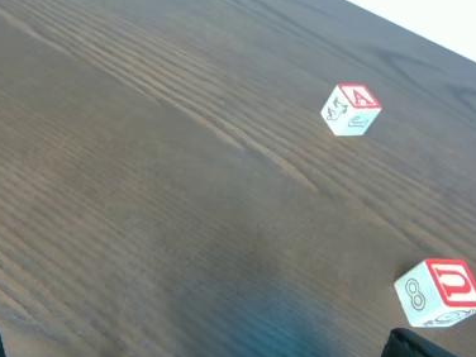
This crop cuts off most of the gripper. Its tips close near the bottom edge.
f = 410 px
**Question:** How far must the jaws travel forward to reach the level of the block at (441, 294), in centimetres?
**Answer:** 11.3

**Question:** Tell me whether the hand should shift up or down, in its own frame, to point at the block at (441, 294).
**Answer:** down

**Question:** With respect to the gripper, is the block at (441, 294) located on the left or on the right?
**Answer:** right

